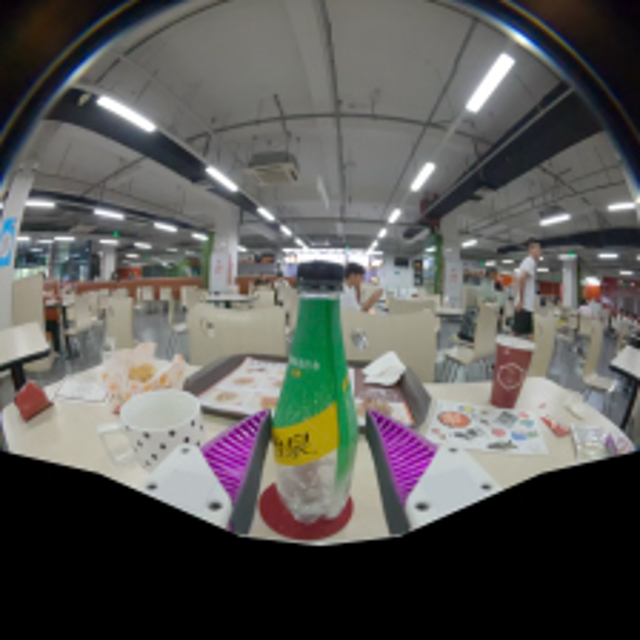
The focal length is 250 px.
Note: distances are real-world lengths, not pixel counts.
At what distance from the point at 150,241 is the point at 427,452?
8848 millimetres

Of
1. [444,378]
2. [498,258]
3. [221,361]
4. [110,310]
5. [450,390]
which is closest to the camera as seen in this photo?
[450,390]

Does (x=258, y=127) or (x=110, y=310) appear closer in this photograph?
(x=110, y=310)

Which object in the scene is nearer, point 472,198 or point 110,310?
point 110,310

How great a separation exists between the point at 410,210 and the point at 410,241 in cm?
106.7

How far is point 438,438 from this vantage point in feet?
0.97

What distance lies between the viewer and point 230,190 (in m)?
4.32

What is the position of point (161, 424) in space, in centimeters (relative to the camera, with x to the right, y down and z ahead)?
(-18.2, 12.0, 22.0)

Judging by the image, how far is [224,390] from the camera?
42.5 cm

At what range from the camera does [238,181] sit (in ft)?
15.33

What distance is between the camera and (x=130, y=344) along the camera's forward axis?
3.378ft

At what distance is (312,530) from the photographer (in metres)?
0.15

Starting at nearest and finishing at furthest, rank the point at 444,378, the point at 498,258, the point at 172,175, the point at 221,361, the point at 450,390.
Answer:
the point at 450,390 < the point at 221,361 < the point at 444,378 < the point at 172,175 < the point at 498,258

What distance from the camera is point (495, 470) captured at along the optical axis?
200mm

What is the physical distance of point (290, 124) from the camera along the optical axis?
9.917ft

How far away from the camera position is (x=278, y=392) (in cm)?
43.1

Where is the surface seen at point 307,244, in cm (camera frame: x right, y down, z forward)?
(-45.0, -231.5, 754.4)

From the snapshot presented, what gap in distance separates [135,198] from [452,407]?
7.34 meters

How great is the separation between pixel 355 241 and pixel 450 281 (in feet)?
10.17

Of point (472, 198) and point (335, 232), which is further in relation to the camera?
point (335, 232)

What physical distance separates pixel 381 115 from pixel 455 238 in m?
4.28

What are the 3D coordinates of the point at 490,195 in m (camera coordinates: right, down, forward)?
(3.837, -2.800, 4.158)

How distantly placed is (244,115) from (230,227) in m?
4.02
